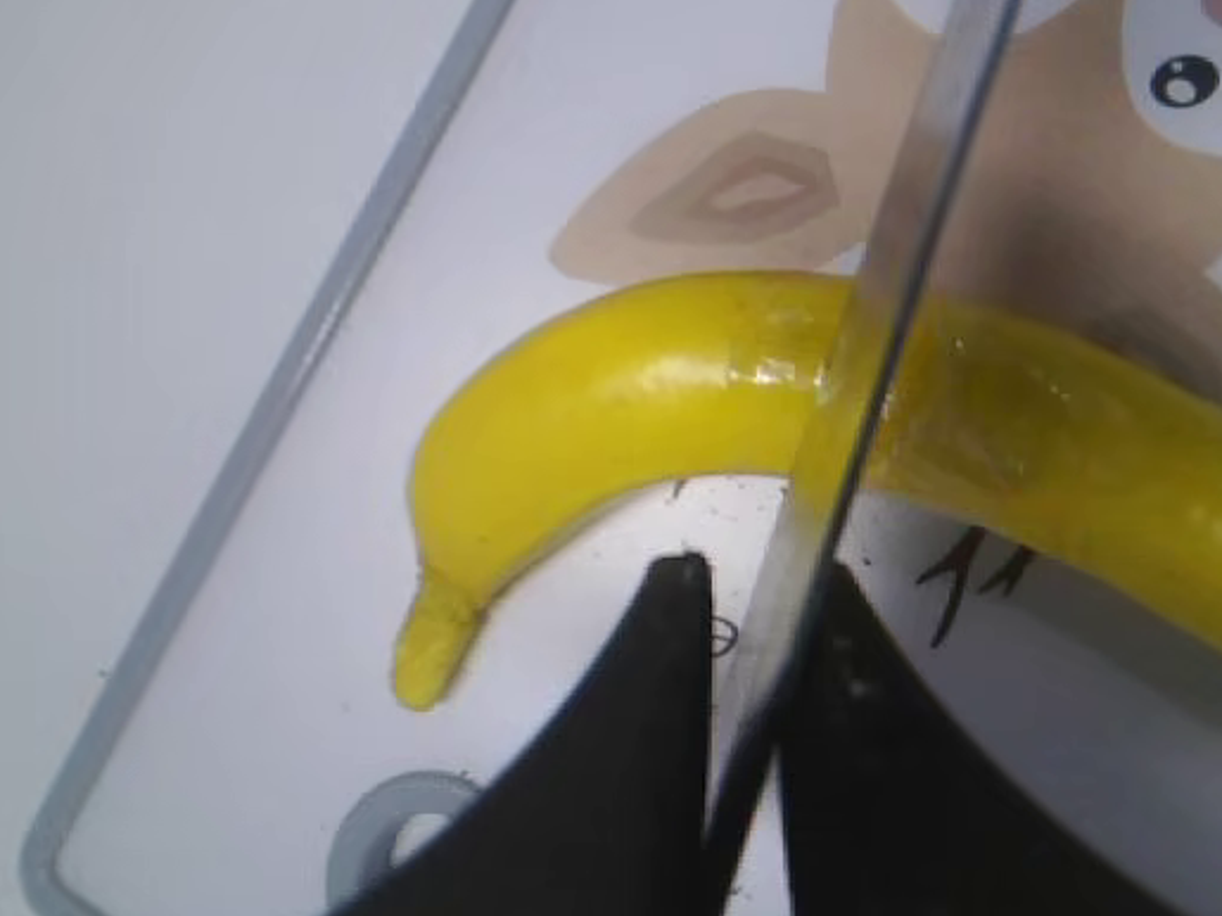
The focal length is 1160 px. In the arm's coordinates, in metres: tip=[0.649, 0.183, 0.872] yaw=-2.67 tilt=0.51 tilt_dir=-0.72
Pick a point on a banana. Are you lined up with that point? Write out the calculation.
Banana: at (1099, 459)
Where the gripper would land: (835, 587)
Error right in the picture ≈ 0.041 m
Error up in the picture ≈ 0.023 m
Picture right, in the arm's axes = (cos(yaw), sin(yaw)) = (cos(-2.67), sin(-2.67)) = (-0.891, -0.454)
Picture up, in the arm's axes = (-sin(yaw), cos(yaw)) = (0.454, -0.891)
Move = error right × picture right + error up × picture up = 0.041 × (-0.891, -0.454) + 0.023 × (0.454, -0.891) = (-0.026, -0.039) m
Goal = tip + move = (0.649, 0.183) + (-0.026, -0.039) = (0.623, 0.144) m
Distance to move = √((-0.026)² + (-0.039)²) = 0.047 m
Lined up (within 0.02 m)? 0.047 ≥ 0.02, so no
